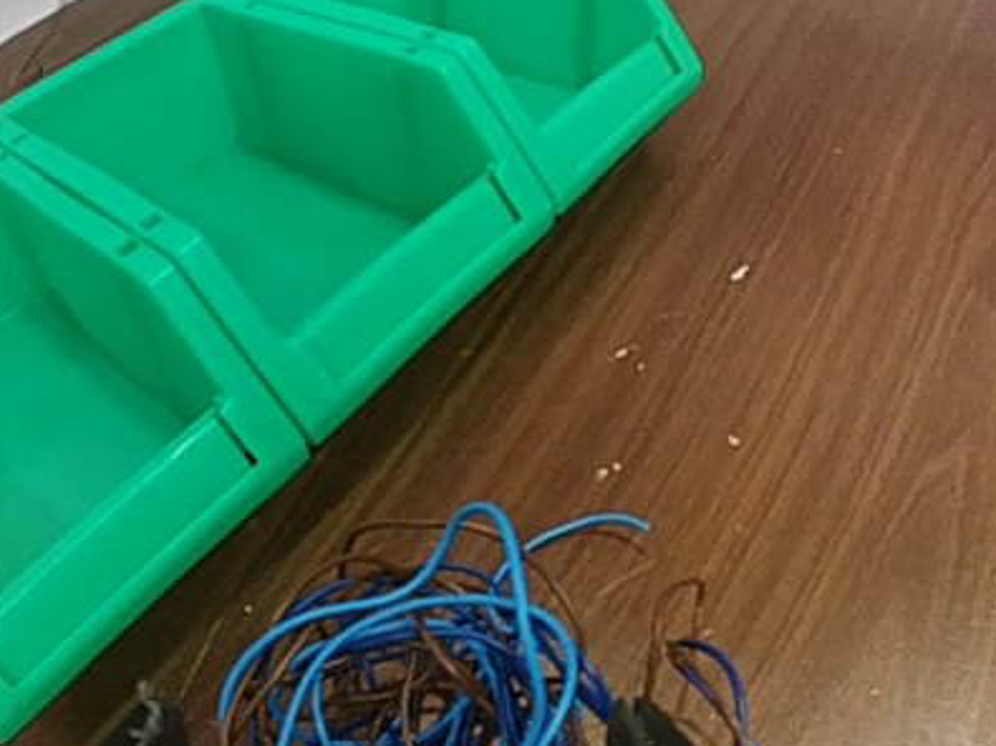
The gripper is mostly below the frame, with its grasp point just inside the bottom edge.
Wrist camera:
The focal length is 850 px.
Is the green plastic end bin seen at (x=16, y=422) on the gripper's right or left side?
left

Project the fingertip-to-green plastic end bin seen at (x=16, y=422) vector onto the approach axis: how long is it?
approx. 18.2cm

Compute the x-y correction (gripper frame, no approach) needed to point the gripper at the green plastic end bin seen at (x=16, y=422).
left: 13.9cm, then down: 7.3cm

